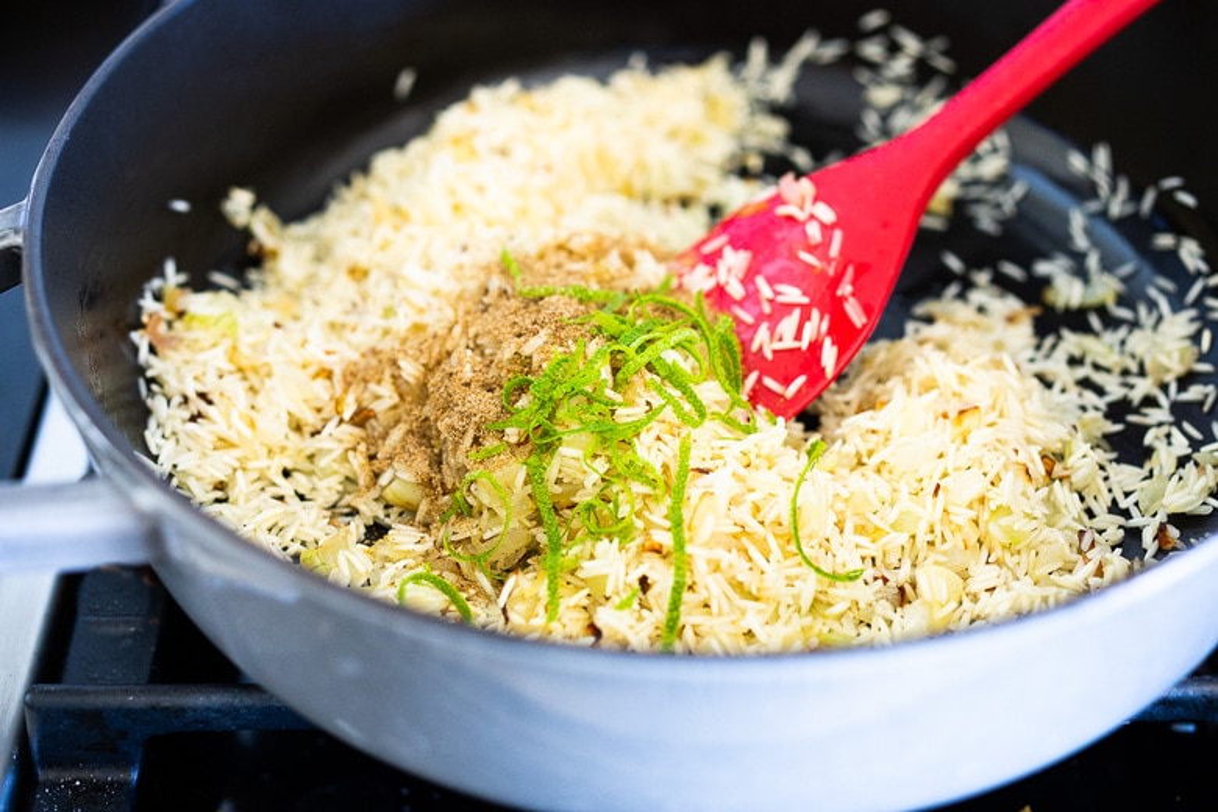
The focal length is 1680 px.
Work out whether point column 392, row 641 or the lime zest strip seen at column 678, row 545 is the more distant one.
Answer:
The lime zest strip seen at column 678, row 545
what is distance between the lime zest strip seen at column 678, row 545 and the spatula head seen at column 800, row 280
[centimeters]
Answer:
Around 8.8 cm
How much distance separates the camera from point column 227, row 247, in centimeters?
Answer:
Around 41.0 cm
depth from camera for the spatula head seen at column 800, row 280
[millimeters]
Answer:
Around 380 mm
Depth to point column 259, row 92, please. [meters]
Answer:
Around 0.411 m
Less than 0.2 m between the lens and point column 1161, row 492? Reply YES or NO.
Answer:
NO
